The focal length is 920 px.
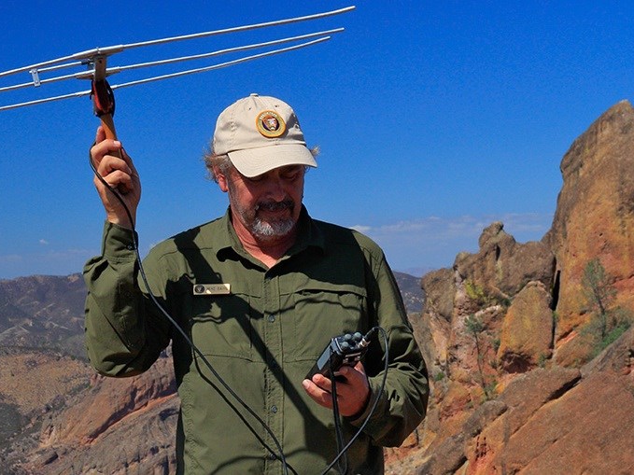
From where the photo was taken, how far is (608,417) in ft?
75.1

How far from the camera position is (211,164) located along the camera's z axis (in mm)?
4075

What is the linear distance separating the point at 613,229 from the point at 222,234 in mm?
40367

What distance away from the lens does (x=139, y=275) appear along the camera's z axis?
3702 mm

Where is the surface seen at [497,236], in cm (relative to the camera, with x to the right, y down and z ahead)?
(940, -5, 4736)

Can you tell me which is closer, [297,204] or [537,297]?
[297,204]

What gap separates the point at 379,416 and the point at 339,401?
233mm

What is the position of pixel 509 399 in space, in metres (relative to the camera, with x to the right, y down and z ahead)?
(5.32, 4.50, 25.08)

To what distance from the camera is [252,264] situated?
3905 millimetres

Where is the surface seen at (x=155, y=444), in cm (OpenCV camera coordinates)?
(-1265, 1627, 7285)

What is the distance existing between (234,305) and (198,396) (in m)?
0.40

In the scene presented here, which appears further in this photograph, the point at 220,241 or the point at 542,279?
the point at 542,279

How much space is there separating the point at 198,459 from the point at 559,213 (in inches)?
1733

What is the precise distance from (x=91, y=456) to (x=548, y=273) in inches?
1852

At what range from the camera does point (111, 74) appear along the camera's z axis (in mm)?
3791

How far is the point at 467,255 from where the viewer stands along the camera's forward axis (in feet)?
156

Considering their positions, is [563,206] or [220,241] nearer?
[220,241]

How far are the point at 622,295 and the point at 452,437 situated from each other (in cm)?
1675

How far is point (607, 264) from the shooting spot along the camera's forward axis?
137ft

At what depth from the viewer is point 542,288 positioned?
43.4 m

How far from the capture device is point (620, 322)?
38.2m
